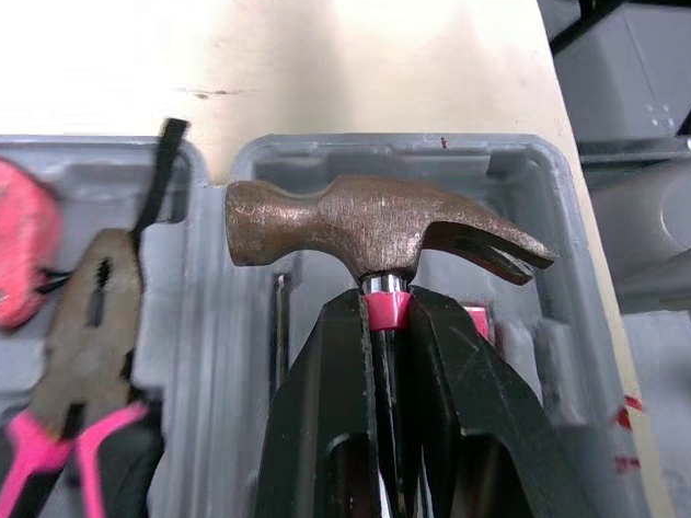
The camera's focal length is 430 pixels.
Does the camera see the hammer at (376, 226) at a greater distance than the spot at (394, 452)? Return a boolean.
true

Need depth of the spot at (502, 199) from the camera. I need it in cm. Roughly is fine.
16 centimeters

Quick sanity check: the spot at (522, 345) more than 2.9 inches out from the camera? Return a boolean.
true

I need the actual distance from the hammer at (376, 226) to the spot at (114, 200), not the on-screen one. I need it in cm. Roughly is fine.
10 centimeters

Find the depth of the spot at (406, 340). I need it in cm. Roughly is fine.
9 centimeters

